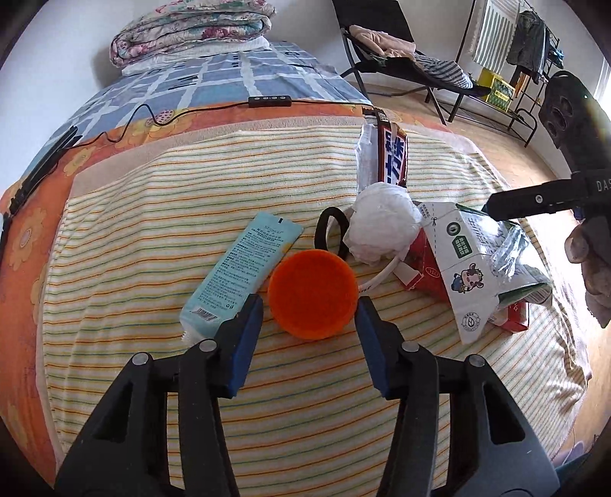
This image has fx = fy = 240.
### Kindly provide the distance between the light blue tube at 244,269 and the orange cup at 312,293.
46 millimetres

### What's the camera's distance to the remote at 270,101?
312 millimetres

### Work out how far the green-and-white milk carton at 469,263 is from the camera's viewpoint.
120 millimetres

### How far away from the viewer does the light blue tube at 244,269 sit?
135 millimetres

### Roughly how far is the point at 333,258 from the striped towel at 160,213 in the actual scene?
135 millimetres

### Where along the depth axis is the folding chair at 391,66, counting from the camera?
638 millimetres

